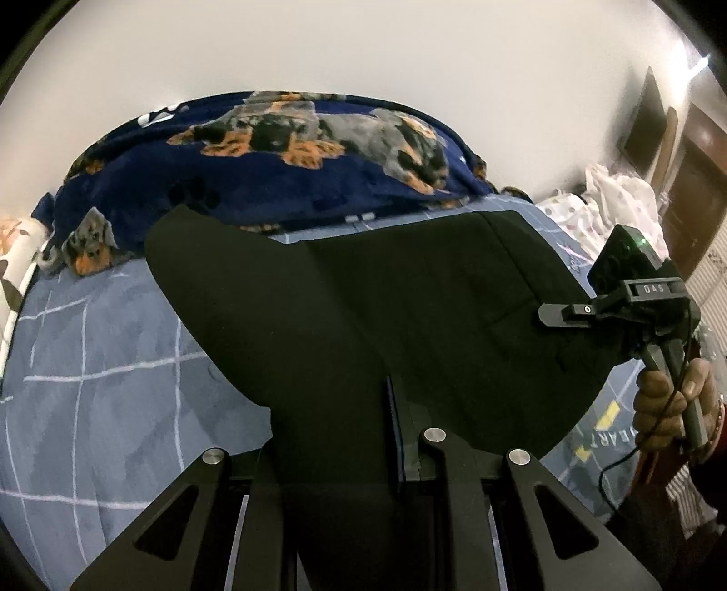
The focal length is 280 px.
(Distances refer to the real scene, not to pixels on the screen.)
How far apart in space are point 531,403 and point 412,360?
0.269 ft

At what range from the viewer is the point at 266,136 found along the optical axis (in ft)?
0.933

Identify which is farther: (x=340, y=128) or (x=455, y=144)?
(x=455, y=144)

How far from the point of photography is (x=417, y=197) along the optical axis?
396 millimetres

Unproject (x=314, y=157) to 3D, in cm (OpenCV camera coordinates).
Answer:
(-6.1, -18.3, 30.1)

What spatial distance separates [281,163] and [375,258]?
0.199m

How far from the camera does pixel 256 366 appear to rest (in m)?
0.106

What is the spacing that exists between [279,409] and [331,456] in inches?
1.05

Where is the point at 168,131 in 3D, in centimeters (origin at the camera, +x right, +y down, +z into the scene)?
(-26.2, -23.6, 24.8)

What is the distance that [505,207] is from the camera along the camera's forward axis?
0.563 metres

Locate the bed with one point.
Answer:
(105, 391)

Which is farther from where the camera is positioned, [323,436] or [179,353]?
[179,353]

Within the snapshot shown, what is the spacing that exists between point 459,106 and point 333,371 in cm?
63.5

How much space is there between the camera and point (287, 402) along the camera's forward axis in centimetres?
10.2

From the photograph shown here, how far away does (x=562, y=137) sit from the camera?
2.165 ft

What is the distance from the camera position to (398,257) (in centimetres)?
19.0

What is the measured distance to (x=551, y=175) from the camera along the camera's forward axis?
78.8 cm

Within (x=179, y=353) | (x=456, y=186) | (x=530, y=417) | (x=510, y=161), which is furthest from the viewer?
(x=510, y=161)
